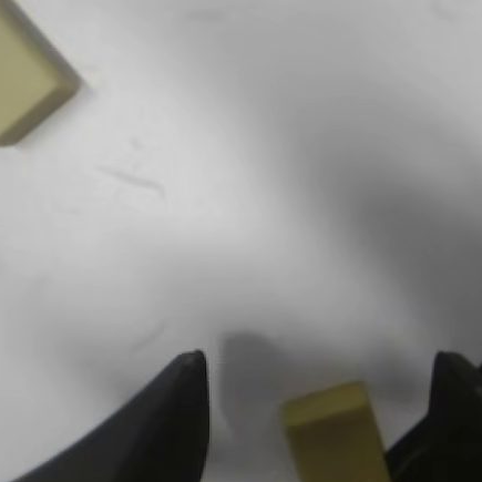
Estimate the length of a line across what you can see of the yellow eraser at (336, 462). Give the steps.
Actual size ≈ 2.1 cm
Edges: (299, 474), (383, 449)
Apparent size = √((383 − 299)² + (474 − 449)²) = 88 px
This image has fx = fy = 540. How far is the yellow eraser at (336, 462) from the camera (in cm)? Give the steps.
Distance = focal length × actual size ÷ apparent size = 540 × 2.1 ÷ 88 = 12.9 cm
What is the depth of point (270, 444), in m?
0.144
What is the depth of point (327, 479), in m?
0.134
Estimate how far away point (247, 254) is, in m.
0.134
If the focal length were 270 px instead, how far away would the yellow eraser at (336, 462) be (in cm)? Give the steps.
Distance = focal length × actual size ÷ apparent size = 270 × 2.1 ÷ 88 = 6.4 cm
